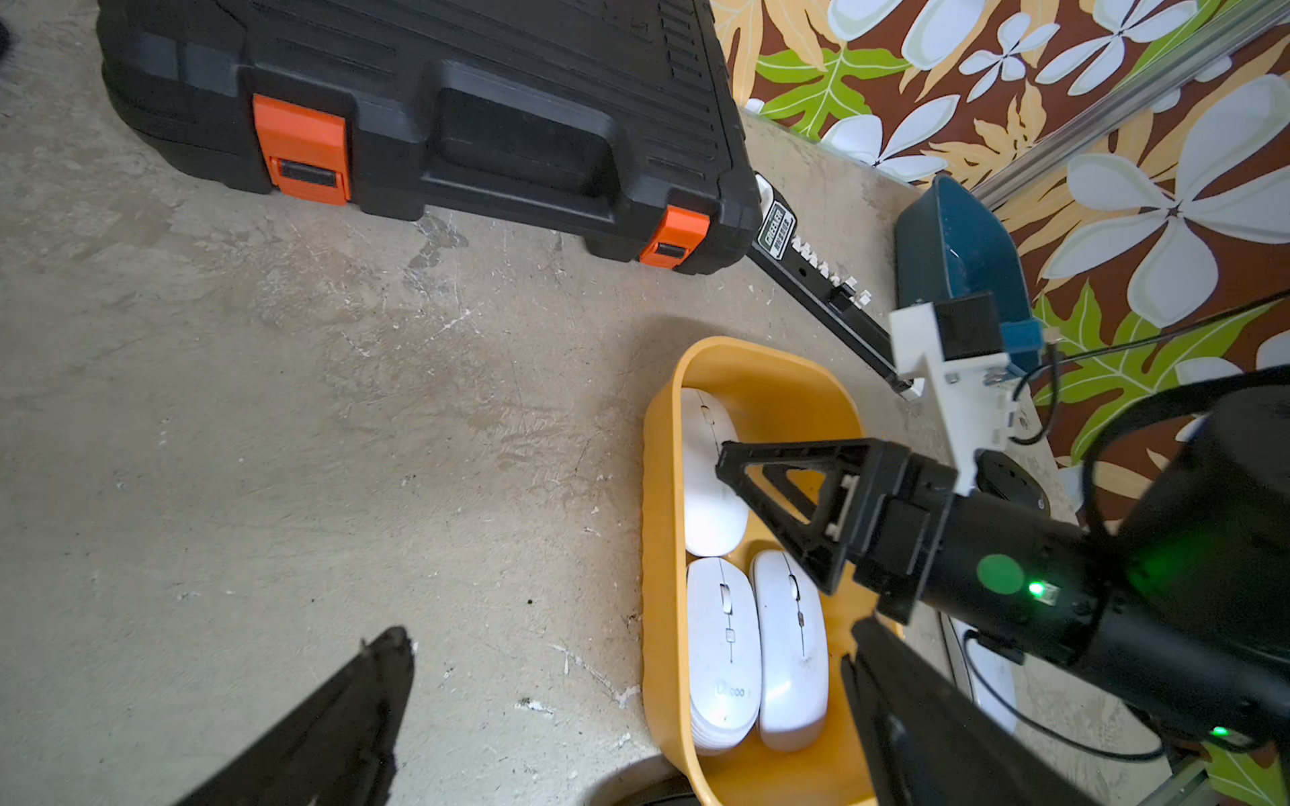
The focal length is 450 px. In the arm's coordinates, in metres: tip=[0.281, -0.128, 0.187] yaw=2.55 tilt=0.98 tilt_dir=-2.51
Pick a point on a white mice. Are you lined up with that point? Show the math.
White mice: pixel (723, 636)
Where the gripper would land if lowered vertically: (488, 630)
Gap right in the image ≈ 0.127 m
Gap up in the image ≈ -0.005 m
Image right, in the arm's axes = (cos(yaw), sin(yaw)) = (cos(2.55), sin(2.55)) = (-0.830, 0.558)
Image up, in the arm's axes = (-sin(yaw), cos(yaw)) = (-0.558, -0.830)
Move = gap right × image right + gap up × image up = 0.127 × (-0.830, 0.558) + (-0.005) × (-0.558, -0.830) = (-0.103, 0.075) m
New position = tip + move = (0.281, -0.128) + (-0.103, 0.075) = (0.178, -0.053) m
Distance to move = √((-0.103)² + 0.075²) = 0.127 m
Lined up (within 0.02 m)? 0.127 ≥ 0.02, so no
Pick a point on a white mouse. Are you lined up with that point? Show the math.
White mouse: pixel (714, 508)
Where the gripper would land if lowered vertically: (488, 630)
Gap right in the image ≈ 0.127 m
Gap up in the image ≈ 0.065 m
Image right, in the arm's axes = (cos(yaw), sin(yaw)) = (cos(2.55), sin(2.55)) = (-0.830, 0.558)
Image up, in the arm's axes = (-sin(yaw), cos(yaw)) = (-0.558, -0.830)
Move = gap right × image right + gap up × image up = 0.127 × (-0.830, 0.558) + 0.065 × (-0.558, -0.830) = (-0.142, 0.017) m
New position = tip + move = (0.281, -0.128) + (-0.142, 0.017) = (0.139, -0.111) m
Distance to move = √((-0.142)² + 0.017²) = 0.143 m
Lined up (within 0.02 m)? 0.143 ≥ 0.02, so no
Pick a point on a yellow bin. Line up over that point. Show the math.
Yellow bin: pixel (786, 401)
Where the gripper would land if lowered vertically: (488, 630)
Gap right in the image ≈ 0.202 m
Gap up in the image ≈ 0.149 m
Image right, in the arm's axes = (cos(yaw), sin(yaw)) = (cos(2.55), sin(2.55)) = (-0.830, 0.558)
Image up, in the arm's axes = (-sin(yaw), cos(yaw)) = (-0.558, -0.830)
Move = gap right × image right + gap up × image up = 0.202 × (-0.830, 0.558) + 0.149 × (-0.558, -0.830) = (-0.251, -0.011) m
New position = tip + move = (0.281, -0.128) + (-0.251, -0.011) = (0.030, -0.139) m
Distance to move = √((-0.251)² + (-0.011)²) = 0.251 m
Lined up before moving (within 0.02 m)? 0.251 ≥ 0.02, so no
